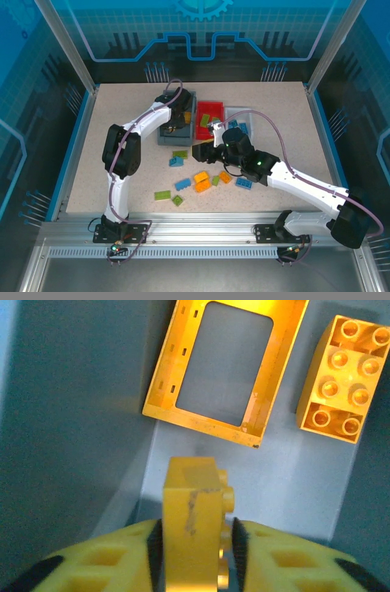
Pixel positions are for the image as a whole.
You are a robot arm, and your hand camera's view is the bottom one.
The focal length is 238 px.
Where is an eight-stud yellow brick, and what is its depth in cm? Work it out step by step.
Location: (344, 379)
Opposite edges: (323, 435), (361, 321)
Apparent span = √((361 − 323)² + (435 − 321)²) = 120 px
Physical span ≈ 6.4 cm
Distance = focal length × physical span / apparent span = 238 × 6.4 / 120 = 12.7 cm
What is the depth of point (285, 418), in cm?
15.0
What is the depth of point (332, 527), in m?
0.151
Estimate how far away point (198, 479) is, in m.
0.082
